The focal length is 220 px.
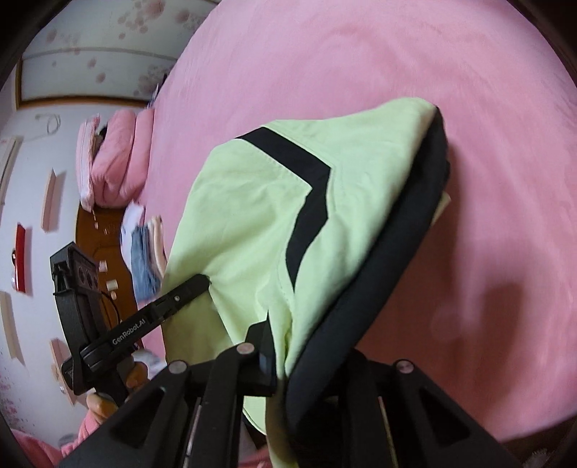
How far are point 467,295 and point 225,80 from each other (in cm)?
55.3

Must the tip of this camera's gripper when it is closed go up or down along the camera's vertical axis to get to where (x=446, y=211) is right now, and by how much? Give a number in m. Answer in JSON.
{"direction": "up", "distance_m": 0.066}

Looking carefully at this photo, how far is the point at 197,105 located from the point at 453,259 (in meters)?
0.673

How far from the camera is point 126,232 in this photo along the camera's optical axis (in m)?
1.024

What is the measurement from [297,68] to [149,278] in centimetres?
76.0

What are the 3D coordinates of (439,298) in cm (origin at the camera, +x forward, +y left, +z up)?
(14.6, -12.2, -4.1)

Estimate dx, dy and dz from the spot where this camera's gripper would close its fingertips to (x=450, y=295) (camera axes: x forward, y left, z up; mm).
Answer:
(11, -128, -1)

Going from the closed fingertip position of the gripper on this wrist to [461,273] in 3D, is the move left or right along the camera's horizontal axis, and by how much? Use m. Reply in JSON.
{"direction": "right", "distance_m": 0.135}

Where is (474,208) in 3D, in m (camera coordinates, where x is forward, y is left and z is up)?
(0.122, -0.141, 0.031)

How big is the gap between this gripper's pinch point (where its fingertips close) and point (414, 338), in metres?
0.120

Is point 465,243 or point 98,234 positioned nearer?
point 465,243

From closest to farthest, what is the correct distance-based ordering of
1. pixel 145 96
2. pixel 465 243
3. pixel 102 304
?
pixel 465 243 < pixel 102 304 < pixel 145 96

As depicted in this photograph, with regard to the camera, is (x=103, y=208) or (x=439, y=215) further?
(x=103, y=208)

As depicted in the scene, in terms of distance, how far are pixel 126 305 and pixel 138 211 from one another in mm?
696

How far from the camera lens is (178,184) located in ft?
1.869

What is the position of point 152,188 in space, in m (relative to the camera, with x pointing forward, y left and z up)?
(0.891, 0.648, 0.290)

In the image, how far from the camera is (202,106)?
0.466 metres

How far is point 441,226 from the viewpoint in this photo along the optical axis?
14.3 cm

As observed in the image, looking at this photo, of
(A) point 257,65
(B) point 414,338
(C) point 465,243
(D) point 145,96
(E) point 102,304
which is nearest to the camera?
(C) point 465,243

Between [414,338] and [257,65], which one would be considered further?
[257,65]

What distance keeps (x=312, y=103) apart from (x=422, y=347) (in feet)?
0.907

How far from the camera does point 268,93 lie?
27.2 cm

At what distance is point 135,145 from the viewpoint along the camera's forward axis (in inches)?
41.55

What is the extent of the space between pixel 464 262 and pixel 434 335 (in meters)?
0.066

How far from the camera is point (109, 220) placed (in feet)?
3.942

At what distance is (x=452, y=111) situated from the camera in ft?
0.372

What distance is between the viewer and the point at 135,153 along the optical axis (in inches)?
41.60
